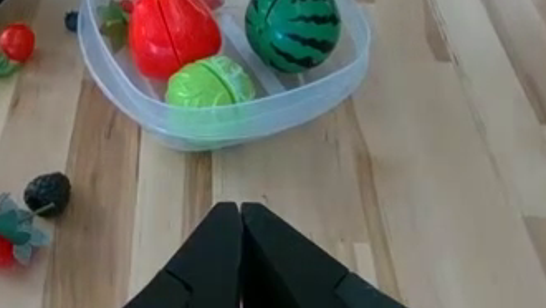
To crop this photo so the green apple at (x=210, y=88) stays in but the striped melon is cut off, which side should I trim from, left or right?
Right.
Wiping the photo from its left edge toward its right edge, which gets reached sooner, the striped melon or the green apple at (x=210, y=88)?
The green apple.
In pixel coordinates where y counts downward from the top row, which of the green apple at (x=210, y=88) or the red apple at (x=171, y=25) has the smaller y value?
The red apple.
